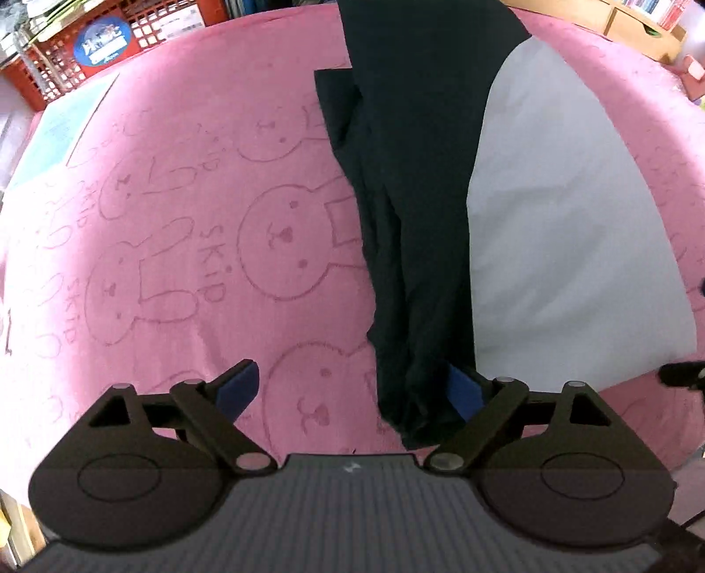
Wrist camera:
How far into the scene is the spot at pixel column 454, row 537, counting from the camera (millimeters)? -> 40 millimeters.
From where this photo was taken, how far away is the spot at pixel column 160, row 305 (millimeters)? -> 199 millimeters.
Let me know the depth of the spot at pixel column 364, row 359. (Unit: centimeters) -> 18.2 centimeters.
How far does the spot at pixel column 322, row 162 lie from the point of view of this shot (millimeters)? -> 229 millimeters.
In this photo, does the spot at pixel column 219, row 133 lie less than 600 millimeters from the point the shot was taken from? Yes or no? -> Yes.
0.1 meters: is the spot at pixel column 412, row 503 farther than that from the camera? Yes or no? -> No.
